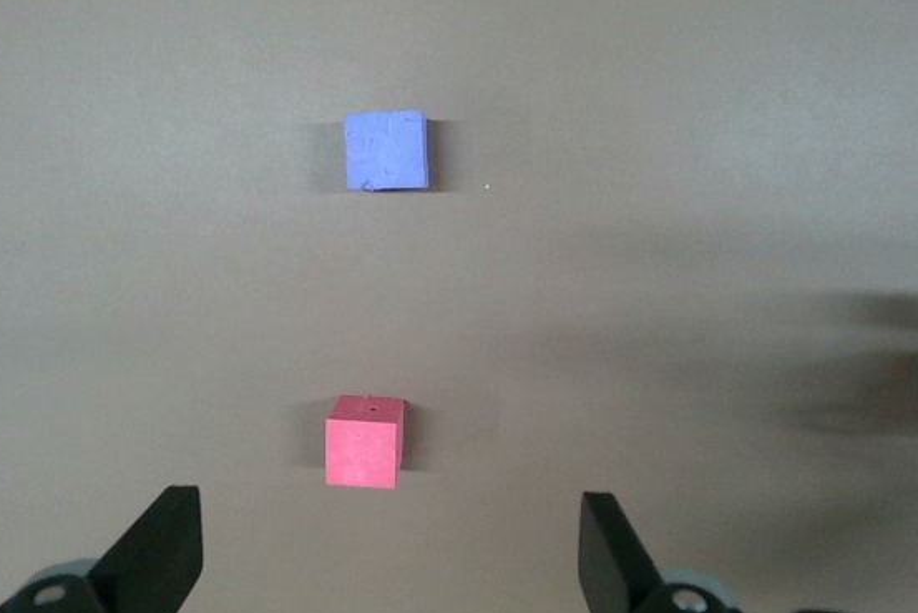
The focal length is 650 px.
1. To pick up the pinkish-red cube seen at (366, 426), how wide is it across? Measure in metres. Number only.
0.066
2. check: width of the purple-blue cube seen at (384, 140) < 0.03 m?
no
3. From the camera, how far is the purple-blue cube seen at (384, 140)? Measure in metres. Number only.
0.499
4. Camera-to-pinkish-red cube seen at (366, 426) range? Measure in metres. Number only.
0.538
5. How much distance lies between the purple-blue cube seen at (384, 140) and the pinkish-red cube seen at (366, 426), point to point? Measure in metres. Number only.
0.234
